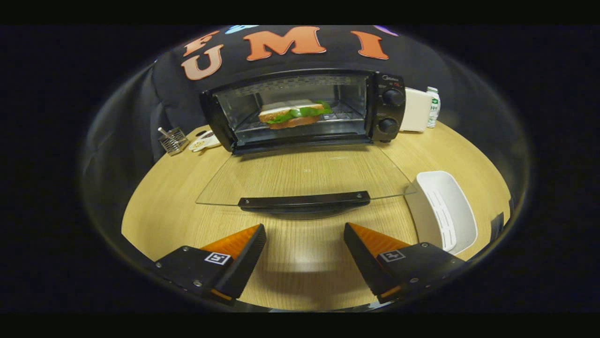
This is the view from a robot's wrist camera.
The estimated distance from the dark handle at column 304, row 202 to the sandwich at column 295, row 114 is 20.5 centimeters.
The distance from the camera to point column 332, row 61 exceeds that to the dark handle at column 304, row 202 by 33.9 centimeters.
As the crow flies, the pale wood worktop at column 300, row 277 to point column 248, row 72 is 89.8 centimeters.
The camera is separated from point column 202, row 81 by 58.0 centimeters.
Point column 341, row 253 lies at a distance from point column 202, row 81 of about 106.8 centimeters.
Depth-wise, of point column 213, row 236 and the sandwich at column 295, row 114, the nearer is point column 213, row 236.
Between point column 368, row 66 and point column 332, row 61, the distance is 18.3 centimeters.
